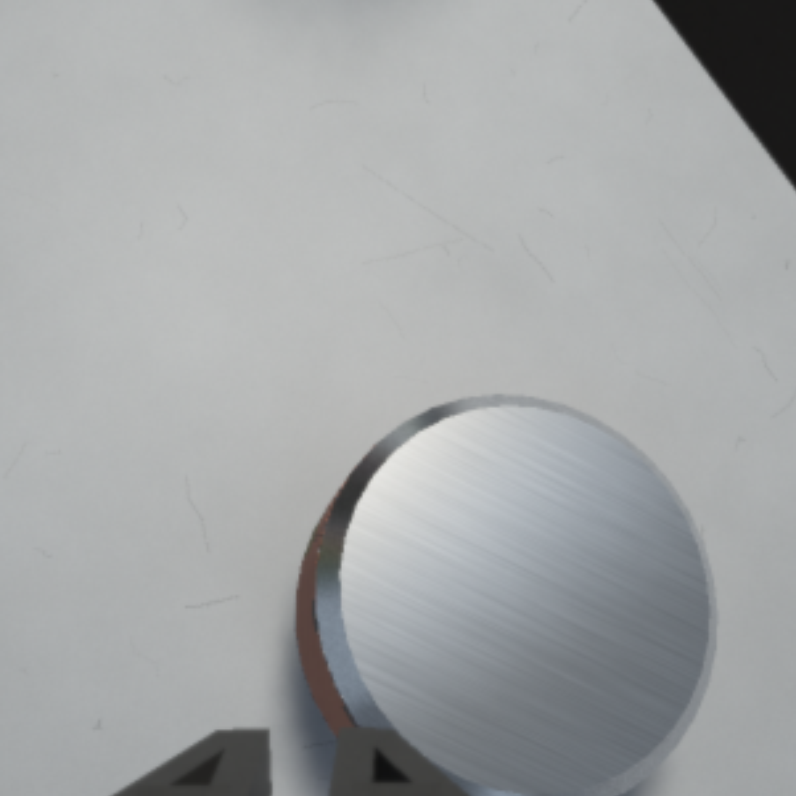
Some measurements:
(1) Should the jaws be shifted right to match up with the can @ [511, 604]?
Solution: yes
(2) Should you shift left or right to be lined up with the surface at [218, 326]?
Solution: left
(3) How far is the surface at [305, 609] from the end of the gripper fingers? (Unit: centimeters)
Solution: ~12 cm
